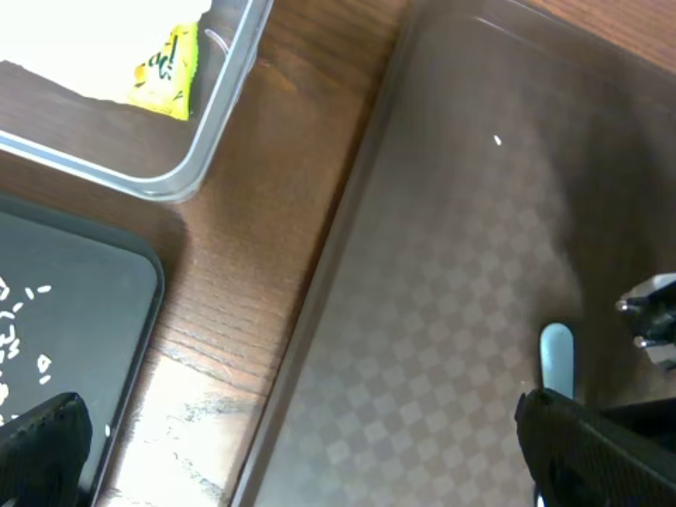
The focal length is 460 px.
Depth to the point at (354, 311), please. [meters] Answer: 0.278 meters
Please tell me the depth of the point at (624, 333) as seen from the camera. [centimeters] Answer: 31.8 centimeters
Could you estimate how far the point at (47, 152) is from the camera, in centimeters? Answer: 24.4 centimeters
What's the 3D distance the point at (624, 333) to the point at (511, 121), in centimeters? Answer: 16.0 centimeters
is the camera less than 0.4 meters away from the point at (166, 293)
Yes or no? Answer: yes
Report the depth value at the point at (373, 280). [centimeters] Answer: 28.1 centimeters
